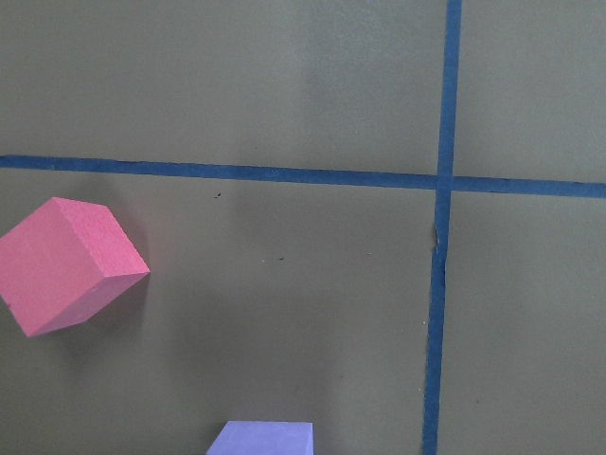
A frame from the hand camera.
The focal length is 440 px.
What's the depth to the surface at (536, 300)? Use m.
roughly 0.296 metres
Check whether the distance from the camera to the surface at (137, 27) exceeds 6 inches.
yes
